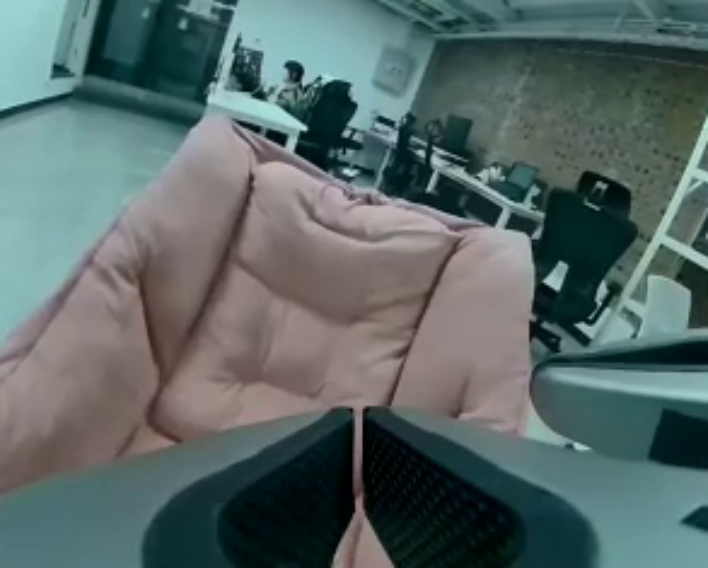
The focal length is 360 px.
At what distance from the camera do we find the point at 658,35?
206.3 cm

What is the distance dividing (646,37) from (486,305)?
11.329ft

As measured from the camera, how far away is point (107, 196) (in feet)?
6.838

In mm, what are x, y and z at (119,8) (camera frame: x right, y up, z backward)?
(-2920, 3281, -3245)

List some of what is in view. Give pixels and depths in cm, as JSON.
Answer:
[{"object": "chair", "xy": [283, 317], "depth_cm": 60.9}]

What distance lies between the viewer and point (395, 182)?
12.043 ft

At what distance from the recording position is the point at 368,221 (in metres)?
0.611

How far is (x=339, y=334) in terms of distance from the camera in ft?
2.020

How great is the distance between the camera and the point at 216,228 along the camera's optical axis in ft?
1.826

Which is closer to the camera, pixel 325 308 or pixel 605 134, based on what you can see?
pixel 325 308

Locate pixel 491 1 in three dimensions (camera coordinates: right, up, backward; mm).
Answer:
(1606, 3201, -3285)

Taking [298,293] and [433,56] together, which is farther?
[433,56]

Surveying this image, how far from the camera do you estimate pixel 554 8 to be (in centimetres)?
294.4

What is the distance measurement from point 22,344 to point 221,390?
0.291 m

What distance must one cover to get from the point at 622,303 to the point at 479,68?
343.8cm

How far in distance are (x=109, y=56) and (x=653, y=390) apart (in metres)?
5.429

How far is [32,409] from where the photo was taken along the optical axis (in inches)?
12.17

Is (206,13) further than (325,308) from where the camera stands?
Yes
